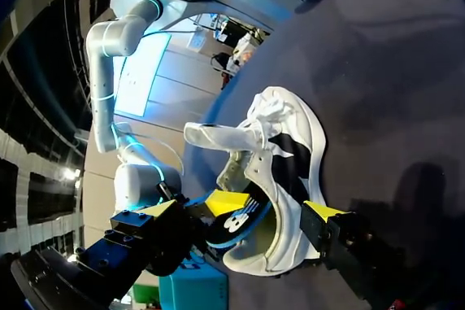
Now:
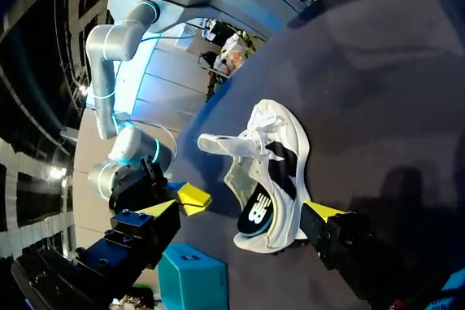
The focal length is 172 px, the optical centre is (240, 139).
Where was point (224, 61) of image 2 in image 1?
[237, 62]
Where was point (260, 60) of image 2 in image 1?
[268, 48]
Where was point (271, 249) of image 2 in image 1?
[272, 272]
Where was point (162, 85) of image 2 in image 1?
[174, 86]
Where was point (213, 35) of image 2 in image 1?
[225, 36]
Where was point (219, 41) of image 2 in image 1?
[231, 41]
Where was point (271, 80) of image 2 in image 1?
[280, 68]
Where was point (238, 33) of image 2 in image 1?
[250, 33]
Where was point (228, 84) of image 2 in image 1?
[235, 78]
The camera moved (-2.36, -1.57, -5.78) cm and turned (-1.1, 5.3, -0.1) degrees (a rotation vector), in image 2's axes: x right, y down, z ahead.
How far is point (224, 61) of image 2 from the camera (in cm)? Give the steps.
Match in image 1: (237, 62)
Lens distortion: too large to triangulate
Estimated depth ≈ 241.9 cm
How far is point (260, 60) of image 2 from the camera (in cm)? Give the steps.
Match in image 1: (268, 48)
Lens distortion: too large to triangulate
Estimated depth ≈ 48.8 cm
